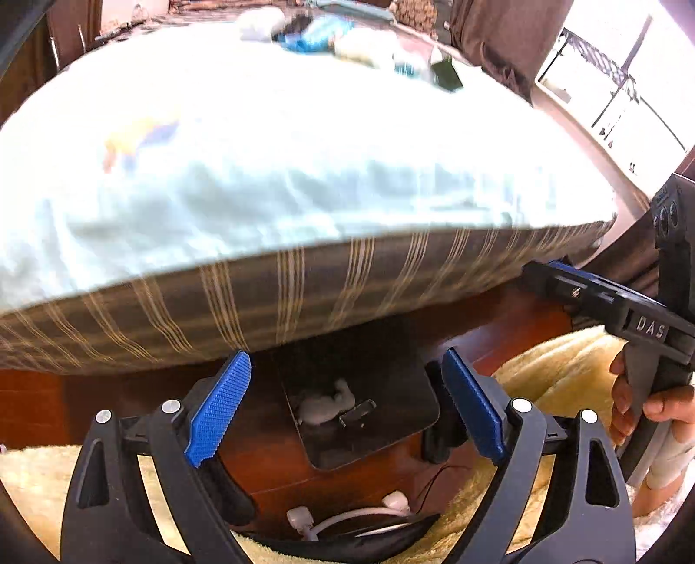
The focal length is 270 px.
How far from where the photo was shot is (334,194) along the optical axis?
0.421 ft

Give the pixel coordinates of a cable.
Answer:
(347, 516)

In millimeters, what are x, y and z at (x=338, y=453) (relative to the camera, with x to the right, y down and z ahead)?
(-18, 324, 422)

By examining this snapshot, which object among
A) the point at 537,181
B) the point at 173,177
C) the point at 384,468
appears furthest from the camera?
the point at 384,468

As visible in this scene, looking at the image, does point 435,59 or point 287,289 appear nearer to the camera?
point 287,289

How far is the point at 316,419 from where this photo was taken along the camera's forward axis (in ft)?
1.470

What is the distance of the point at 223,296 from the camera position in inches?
5.24

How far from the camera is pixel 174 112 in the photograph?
0.099 metres

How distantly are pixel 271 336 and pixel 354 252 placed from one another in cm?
10.0

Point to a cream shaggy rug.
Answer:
(555, 372)

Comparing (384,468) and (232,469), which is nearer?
(232,469)

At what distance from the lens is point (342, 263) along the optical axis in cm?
14.9

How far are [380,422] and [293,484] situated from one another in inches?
8.70

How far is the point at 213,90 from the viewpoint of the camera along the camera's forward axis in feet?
0.383

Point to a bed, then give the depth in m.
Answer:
[303,173], 0.119 m

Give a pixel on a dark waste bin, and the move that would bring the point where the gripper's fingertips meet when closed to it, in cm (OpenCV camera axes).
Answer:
(365, 416), offset (3.3, 22.8, 33.4)

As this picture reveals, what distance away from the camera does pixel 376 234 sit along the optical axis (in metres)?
0.147

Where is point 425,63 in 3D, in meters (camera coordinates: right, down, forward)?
(0.084, -0.237, 0.213)

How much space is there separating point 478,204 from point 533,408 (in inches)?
5.85

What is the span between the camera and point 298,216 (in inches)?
4.90

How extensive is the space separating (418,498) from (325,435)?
0.940ft
